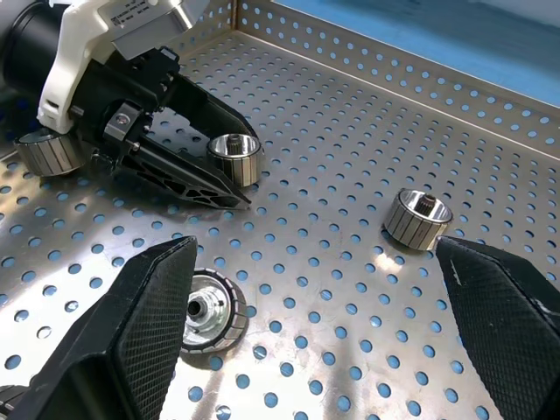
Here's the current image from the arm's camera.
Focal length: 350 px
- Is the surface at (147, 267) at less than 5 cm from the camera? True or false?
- False
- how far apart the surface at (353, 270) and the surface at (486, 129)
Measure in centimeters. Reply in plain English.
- The estimated distance from the surface at (486, 129) to the surface at (353, 270) is 21.6 cm.
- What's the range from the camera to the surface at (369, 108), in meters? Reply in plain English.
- The camera is separated from the surface at (369, 108) by 0.313 m.
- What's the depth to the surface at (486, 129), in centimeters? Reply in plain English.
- The surface at (486, 129) lies at roughly 31.5 cm from the camera.
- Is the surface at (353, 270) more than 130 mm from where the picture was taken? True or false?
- True
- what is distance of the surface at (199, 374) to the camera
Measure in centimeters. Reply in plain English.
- The distance from the camera to the surface at (199, 374) is 15.9 cm.
